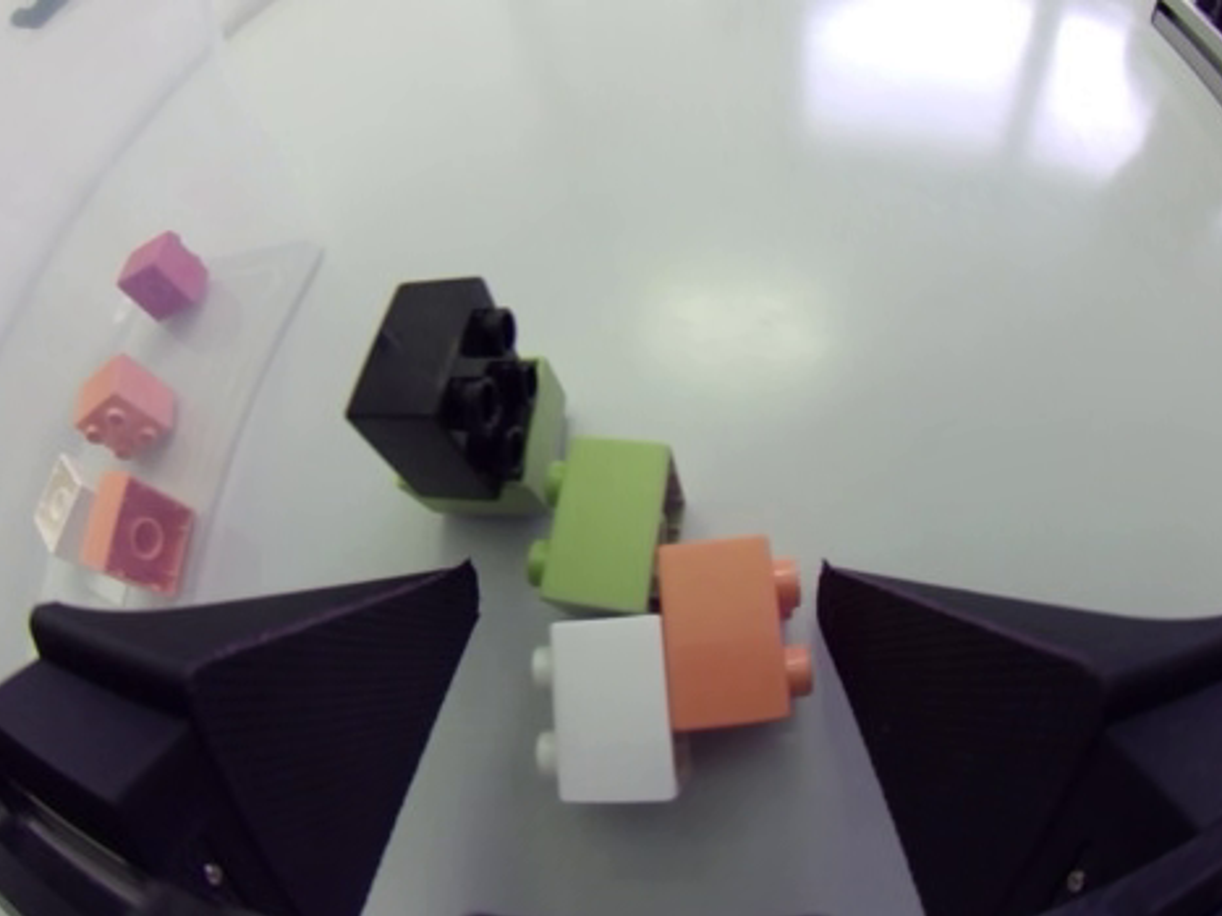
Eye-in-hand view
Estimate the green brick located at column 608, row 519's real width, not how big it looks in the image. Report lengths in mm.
It measures about 21 mm.

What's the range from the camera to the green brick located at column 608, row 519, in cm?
About 10.3 cm.

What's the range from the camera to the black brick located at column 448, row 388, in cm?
Depth: 9.4 cm.

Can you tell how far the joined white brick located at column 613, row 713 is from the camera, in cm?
Around 8.8 cm.

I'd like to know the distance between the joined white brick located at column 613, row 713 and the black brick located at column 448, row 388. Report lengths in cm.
Roughly 6.0 cm.

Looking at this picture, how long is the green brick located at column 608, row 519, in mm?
Estimated 31 mm.

